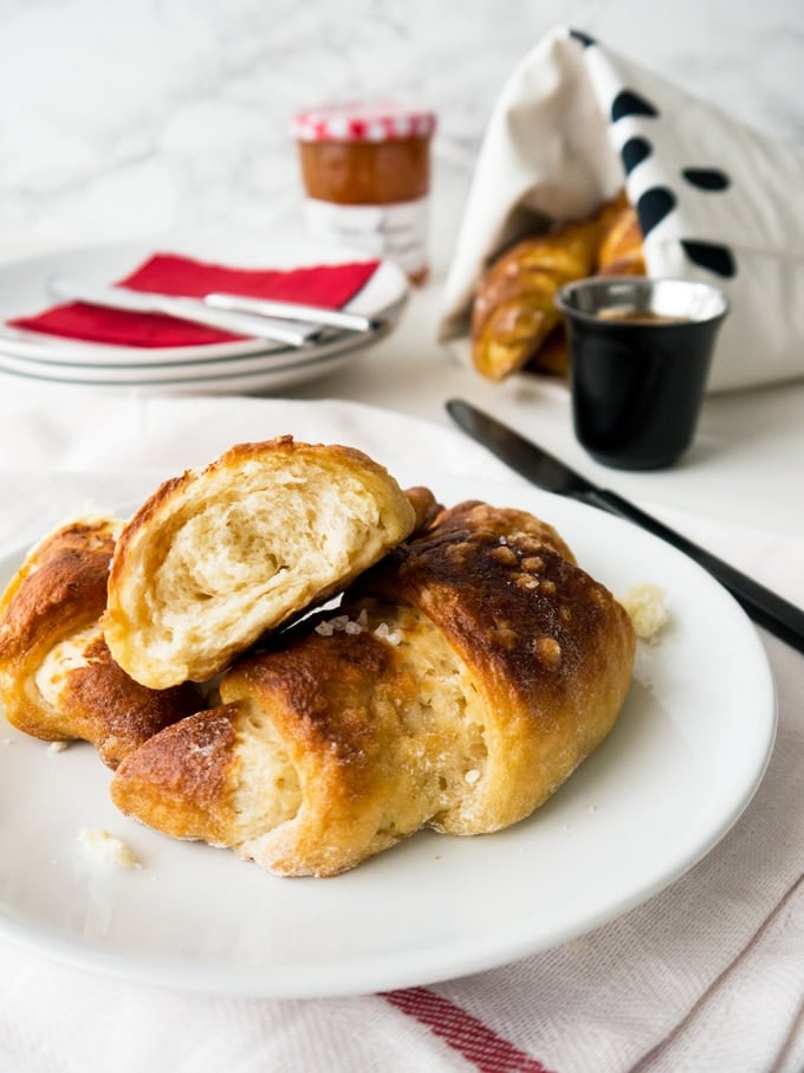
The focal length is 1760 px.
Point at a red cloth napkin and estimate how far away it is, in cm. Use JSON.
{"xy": [196, 285], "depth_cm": 76.8}
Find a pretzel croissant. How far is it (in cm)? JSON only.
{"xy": [399, 705], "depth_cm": 46.5}
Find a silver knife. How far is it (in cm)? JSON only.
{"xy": [181, 311], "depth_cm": 72.5}
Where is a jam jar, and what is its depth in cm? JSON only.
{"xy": [369, 179], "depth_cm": 81.5}
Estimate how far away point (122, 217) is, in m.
1.040
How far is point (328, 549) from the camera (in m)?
0.474
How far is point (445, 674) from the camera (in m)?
0.472
